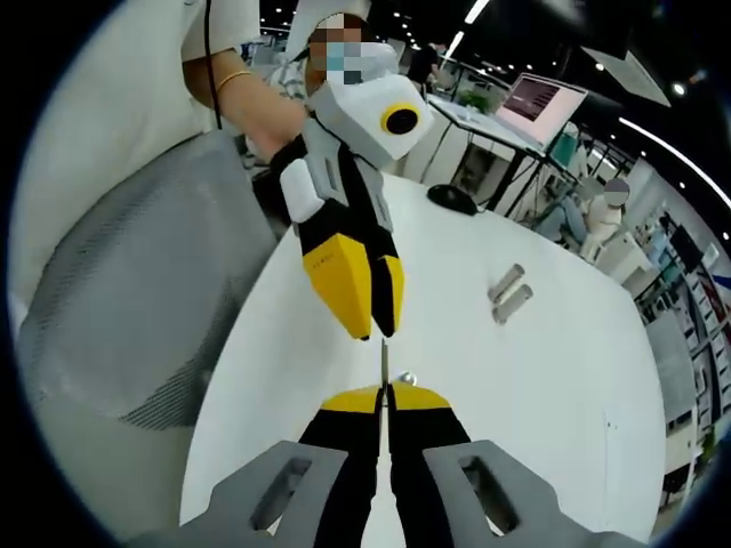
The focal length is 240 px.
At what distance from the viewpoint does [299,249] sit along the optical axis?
11.50 inches

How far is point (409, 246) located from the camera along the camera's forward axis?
348 mm

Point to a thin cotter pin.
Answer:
(385, 363)

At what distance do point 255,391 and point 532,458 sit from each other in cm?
31.1

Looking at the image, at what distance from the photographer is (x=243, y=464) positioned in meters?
0.132

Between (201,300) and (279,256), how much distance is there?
110 millimetres

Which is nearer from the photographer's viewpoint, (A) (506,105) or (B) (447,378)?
(B) (447,378)

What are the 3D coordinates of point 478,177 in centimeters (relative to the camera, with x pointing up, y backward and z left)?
(104.8, -221.1, -104.2)

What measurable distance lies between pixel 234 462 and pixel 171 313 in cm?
14.6

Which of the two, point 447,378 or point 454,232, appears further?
point 454,232

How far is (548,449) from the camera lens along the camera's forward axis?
0.188 meters

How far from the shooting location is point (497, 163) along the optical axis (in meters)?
1.873

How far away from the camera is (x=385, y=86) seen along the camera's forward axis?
0.113 metres

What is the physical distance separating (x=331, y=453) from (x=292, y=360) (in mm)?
169

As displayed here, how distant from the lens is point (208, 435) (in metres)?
0.135

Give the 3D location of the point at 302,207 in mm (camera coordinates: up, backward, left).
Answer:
(37, -117, 39)

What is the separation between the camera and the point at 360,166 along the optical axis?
16.2 cm

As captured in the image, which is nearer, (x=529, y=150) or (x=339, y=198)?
(x=339, y=198)
